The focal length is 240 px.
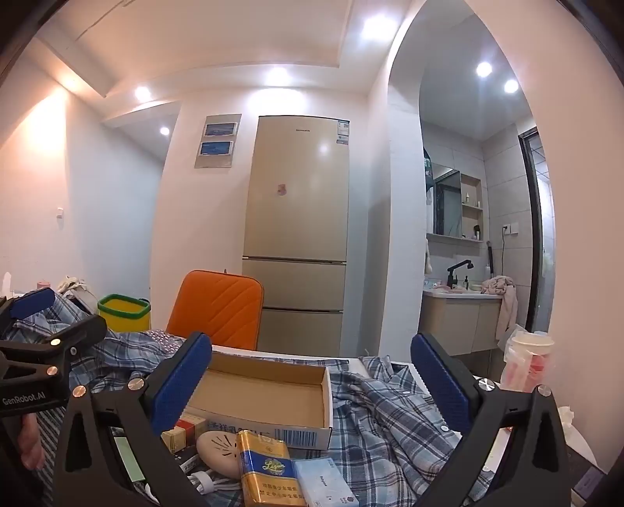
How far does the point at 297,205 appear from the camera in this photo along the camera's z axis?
117.2 centimetres

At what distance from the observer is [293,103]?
5.475ft

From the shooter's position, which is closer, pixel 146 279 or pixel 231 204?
pixel 231 204

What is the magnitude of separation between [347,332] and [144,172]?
3335mm

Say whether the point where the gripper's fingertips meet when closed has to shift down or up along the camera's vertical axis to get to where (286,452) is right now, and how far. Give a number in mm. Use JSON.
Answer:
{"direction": "down", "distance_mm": 157}

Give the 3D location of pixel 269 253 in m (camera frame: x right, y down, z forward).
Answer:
(-0.210, -0.049, 1.165)

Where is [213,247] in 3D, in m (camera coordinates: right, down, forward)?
(-0.721, -0.115, 1.649)

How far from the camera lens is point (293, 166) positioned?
117.1 cm

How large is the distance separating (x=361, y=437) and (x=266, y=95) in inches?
87.70

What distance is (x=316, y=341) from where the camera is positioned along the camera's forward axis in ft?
3.859

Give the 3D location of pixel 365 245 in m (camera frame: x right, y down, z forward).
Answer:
(0.387, -0.127, 1.720)

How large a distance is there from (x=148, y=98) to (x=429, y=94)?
2623 mm

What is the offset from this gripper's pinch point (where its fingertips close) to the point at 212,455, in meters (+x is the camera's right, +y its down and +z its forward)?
(-0.095, 0.146, 0.028)

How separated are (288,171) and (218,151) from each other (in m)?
0.878

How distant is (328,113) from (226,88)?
0.977 metres

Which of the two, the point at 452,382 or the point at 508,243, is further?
the point at 508,243

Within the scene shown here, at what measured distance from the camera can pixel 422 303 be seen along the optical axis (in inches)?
55.58

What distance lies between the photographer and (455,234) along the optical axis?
1.705m

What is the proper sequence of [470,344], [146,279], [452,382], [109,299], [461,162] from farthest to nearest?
[146,279]
[461,162]
[470,344]
[109,299]
[452,382]

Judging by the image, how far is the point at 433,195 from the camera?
1.709 m

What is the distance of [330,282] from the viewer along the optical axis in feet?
3.874

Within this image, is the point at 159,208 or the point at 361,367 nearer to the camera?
the point at 361,367

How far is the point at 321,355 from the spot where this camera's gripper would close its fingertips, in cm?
113.9

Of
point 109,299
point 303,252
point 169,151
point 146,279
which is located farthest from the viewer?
point 146,279

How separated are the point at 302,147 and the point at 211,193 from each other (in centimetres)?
85.2

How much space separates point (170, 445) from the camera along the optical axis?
147 millimetres

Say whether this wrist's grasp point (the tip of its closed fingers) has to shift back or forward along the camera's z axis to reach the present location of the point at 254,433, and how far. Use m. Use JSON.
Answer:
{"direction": "forward", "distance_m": 0.060}
